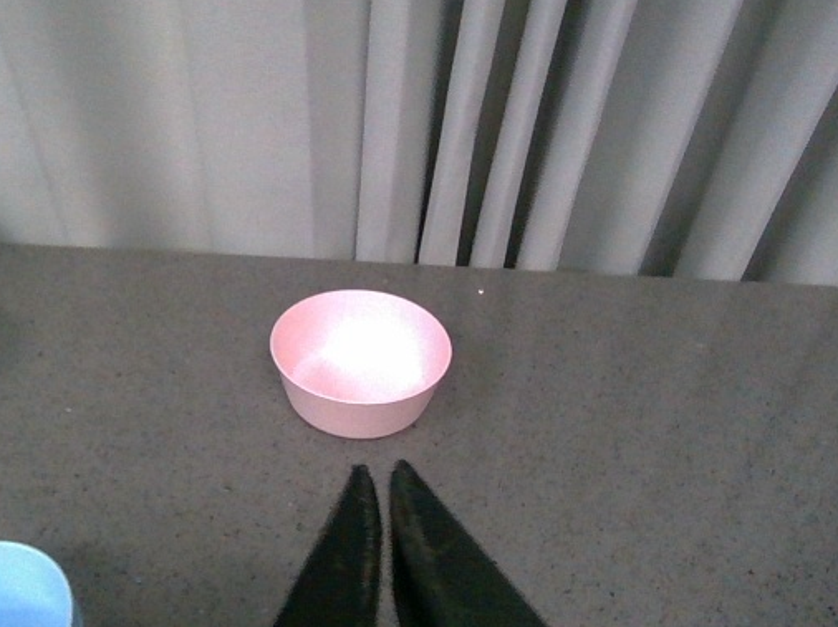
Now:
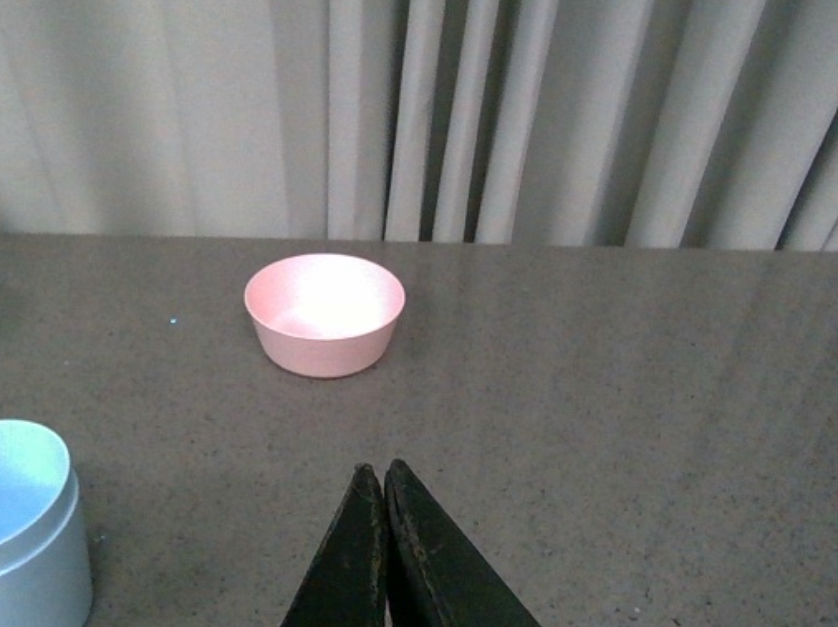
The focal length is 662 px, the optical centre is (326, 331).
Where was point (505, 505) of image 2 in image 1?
[571, 612]
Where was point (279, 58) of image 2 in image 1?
[311, 64]
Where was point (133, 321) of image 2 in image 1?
[143, 359]
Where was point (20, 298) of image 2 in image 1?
[18, 326]
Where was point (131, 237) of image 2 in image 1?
[141, 252]
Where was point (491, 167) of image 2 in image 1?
[541, 189]
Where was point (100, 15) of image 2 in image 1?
[110, 10]
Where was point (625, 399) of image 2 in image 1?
[696, 473]
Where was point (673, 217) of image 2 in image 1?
[738, 248]
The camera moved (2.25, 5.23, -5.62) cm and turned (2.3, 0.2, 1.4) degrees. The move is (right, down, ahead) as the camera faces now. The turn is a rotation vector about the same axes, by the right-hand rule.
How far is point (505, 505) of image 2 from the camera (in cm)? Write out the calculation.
Match in image 1: (571, 612)
Lens distortion: small
With the camera's turn undone = (571, 612) rotated by (-2.3, -0.2, -1.4) degrees = (580, 637)
Parallax in y = 637 - 505 = 132 px
Pixels from centre = 637 - 331 = 306 px
Depth = (focal length × move down - pixels from centre × move ahead) / parallax = (662 × 5.23 - 306 × (-5.62)) / 132 = (3462.26 - (-1719.72)) / 132 = 5181.98 / 132 = 39.3 cm
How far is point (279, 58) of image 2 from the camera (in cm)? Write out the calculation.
Match in image 1: (311, 64)
Lens distortion: small
With the camera's turn undone = (311, 64) rotated by (-2.3, -0.2, -1.4) degrees = (303, 95)
Parallax in y = 95 - 58 = 37 px
Pixels from centre = 95 - 331 = -236 px
Depth = (focal length × move down - pixels from centre × move ahead) / parallax = (662 × 5.23 - (-236) × (-5.62)) / 37 = (3462.26 - 1326.32) / 37 = 2135.94 / 37 = 57.7 cm
